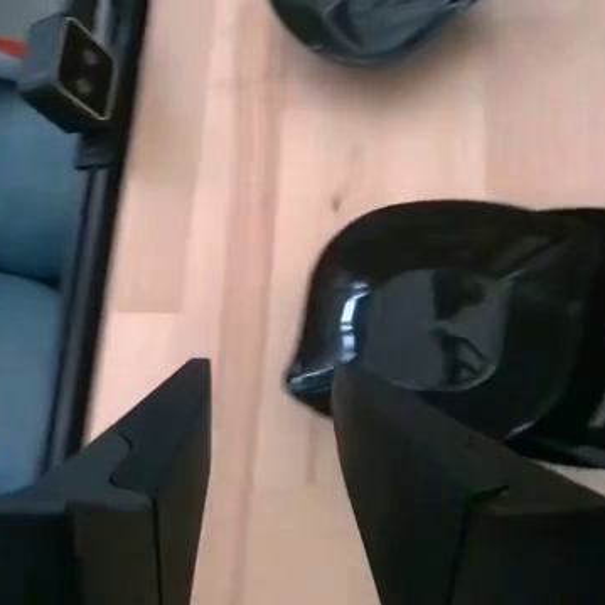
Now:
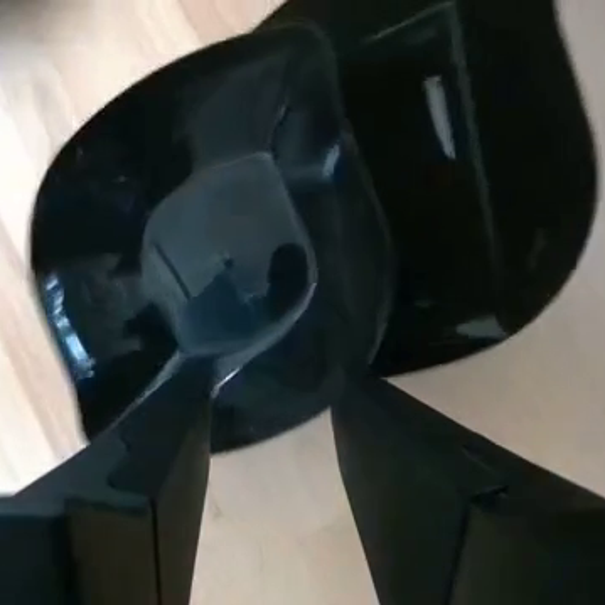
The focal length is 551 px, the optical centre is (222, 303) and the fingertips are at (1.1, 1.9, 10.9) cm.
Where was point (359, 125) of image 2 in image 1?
[589, 305]
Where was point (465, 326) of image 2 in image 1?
[583, 448]
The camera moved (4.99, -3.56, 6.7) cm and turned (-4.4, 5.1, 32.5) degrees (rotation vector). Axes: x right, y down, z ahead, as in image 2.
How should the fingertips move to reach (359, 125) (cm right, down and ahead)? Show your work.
Same point in image 1: (589, 305)
Lens distortion: small
Corrected for the turn = (589, 305) rotated by (4.4, -5.1, -32.5) degrees = (465, 88)
Disparity in x = 465 − 359 = 106 px
Pixels from centre = 465 − 222 = 243 px
Depth = (focal length × move right − pixels from centre × move ahead) / disparity = (551 × 4.99 − 243 × 6.7) / 106 = (2749.49 − 1628.1) / 106 = 1121.39 / 106 = 10.6 cm
Right of the camera = (x − centre x) × depth / focal length = (359 − 222) × 10.6 / 551 = 2.6 cm
Down from the camera = (y − centre y) × depth / focal length = (125 − 303) × 10.6 / 551 = -3.4 cm
Offset = (right, down, depth) − fingertips = (2.6, -3.4, 10.6) − (1.1, 1.9, 10.9) = (1.5, -5.3, -0.3) cm
Between the fingers? no
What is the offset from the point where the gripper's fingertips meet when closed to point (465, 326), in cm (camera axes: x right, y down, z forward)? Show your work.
Same point in image 1: (583, 448)
Lens distortion: small
Corrected for the turn = (583, 448) rotated by (4.4, -5.1, -32.5) degrees = (526, 209)
Disparity in y = 209 − 326 = -117 px
Pixels from centre = 209 − 303 = -94 px
Depth = (focal length × move down − pixels from centre × move ahead) / disparity = (551 × (-3.56) − (-94) × 6.7) / (-117) = (-1961.56 − (-629.8)) / (-117) = -1331.76 / (-117) = 11.4 cm
Right of the camera = (x − centre x) × depth / focal length = (465 − 222) × 11.4 / 551 = 5.0 cm
Down from the camera = (y − centre y) × depth / focal length = (326 − 303) × 11.4 / 551 = 0.5 cm
Offset = (right, down, depth) − fingertips = (5.0, 0.5, 11.4) − (1.1, 1.9, 10.9) = (3.9, -1.4, 0.5) cm
Between the fingers? maybe
